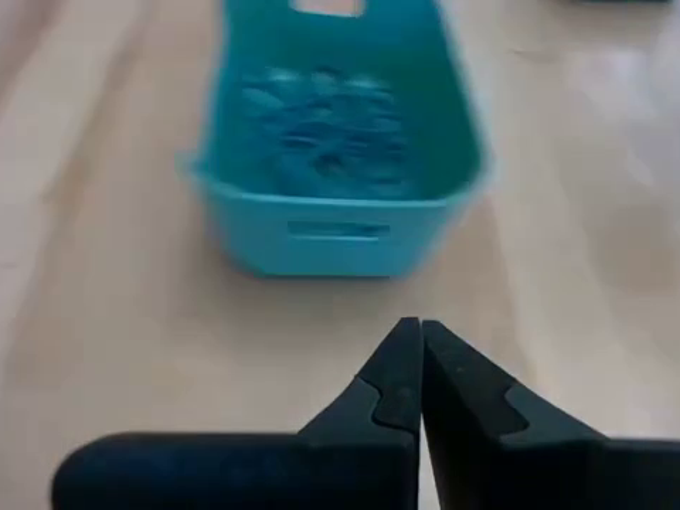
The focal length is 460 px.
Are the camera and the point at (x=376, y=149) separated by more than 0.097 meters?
Yep.
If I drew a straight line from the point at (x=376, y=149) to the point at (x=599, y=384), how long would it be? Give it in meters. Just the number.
0.149
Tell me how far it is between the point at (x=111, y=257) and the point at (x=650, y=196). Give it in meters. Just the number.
0.273
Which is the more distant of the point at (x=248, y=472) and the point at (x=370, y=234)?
point at (x=370, y=234)
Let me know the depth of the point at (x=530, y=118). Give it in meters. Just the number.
0.272
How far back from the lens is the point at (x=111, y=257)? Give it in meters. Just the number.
0.191
